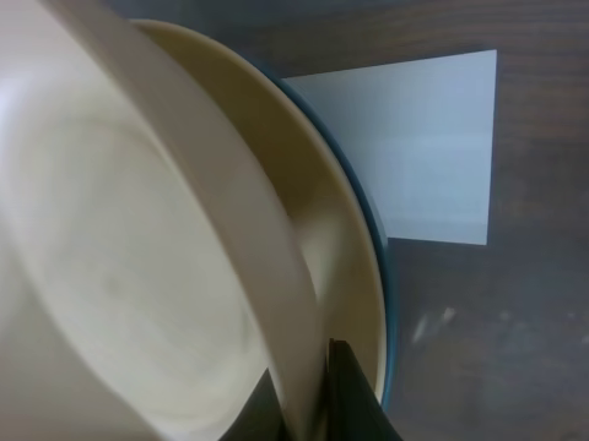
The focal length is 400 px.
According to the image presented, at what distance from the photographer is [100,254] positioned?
0.135 m

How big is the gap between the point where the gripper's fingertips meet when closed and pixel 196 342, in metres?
0.049

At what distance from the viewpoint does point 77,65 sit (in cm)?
10.7

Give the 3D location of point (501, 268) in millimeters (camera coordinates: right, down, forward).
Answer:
(81, 19, 152)

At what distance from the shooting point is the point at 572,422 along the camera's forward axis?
0.146 meters

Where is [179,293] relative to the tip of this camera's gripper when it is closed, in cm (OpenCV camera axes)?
(-3.8, -1.1, 3.1)

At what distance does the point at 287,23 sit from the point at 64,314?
158 millimetres

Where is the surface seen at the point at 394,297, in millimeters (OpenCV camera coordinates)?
(44, 34, 175)

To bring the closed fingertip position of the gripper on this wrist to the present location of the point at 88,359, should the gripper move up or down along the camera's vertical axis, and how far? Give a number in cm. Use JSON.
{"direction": "down", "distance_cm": 2.0}

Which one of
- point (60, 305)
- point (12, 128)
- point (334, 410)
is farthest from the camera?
point (60, 305)

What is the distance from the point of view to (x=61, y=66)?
11.0cm

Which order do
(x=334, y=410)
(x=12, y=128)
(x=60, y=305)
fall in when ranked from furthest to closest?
(x=60, y=305) → (x=12, y=128) → (x=334, y=410)

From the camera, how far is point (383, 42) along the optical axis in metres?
0.165

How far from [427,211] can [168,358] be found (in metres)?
0.114

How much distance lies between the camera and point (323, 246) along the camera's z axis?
137mm

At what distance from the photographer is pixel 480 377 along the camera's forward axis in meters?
0.161

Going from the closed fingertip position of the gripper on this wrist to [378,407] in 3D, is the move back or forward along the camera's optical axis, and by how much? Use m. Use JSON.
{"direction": "back", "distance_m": 0.031}

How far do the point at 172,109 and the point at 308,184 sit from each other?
72 mm

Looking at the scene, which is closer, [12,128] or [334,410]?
[334,410]

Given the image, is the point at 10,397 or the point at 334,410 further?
the point at 10,397

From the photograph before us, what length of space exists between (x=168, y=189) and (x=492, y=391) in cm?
14.7

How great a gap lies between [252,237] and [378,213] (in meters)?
0.110

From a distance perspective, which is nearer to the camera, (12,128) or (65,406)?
(12,128)

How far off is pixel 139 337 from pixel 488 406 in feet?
0.460

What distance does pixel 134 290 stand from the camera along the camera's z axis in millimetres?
134

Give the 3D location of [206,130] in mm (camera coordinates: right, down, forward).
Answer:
(-16, -17, 75)

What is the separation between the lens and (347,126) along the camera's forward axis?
0.582 ft
